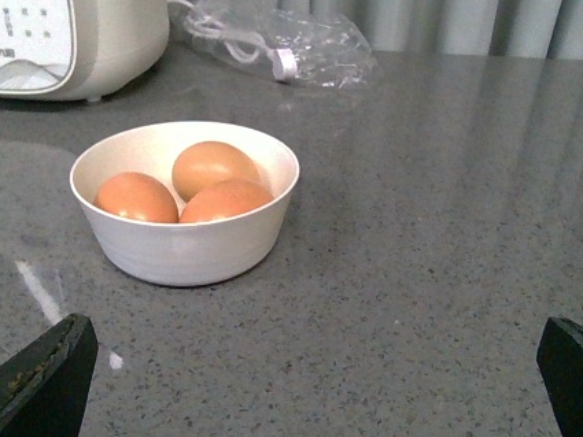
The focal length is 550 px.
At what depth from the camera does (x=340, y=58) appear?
0.548 m

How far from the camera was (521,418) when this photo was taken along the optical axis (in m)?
0.219

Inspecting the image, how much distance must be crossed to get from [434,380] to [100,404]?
5.37 inches

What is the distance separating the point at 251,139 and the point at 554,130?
29.8 cm

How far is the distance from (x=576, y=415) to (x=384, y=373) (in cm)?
14.5

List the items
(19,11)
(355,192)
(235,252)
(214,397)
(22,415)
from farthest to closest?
(19,11) > (355,192) > (235,252) > (214,397) > (22,415)

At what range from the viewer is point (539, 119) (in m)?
0.504

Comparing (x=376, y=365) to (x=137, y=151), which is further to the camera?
(x=137, y=151)

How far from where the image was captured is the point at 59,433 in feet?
0.280

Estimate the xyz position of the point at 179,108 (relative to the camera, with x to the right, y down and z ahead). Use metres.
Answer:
(-0.101, -0.099, 0.485)

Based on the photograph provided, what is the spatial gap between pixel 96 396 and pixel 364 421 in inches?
4.17

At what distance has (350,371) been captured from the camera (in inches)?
9.20

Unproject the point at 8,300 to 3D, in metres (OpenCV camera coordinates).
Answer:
(-0.138, 0.040, 0.259)

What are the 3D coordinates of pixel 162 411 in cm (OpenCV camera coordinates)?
(-5.0, 7.5, 21.1)

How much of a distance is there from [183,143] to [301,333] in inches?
5.71

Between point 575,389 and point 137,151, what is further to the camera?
point 137,151

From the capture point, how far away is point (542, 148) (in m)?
0.446

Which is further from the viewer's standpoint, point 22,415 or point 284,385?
point 284,385

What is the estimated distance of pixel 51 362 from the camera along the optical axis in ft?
0.267

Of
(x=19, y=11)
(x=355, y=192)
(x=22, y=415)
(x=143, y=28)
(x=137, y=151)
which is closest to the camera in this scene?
(x=22, y=415)

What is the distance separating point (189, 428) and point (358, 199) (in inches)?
7.82

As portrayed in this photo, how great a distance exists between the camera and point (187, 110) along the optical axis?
0.483 m

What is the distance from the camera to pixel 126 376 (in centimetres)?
22.5
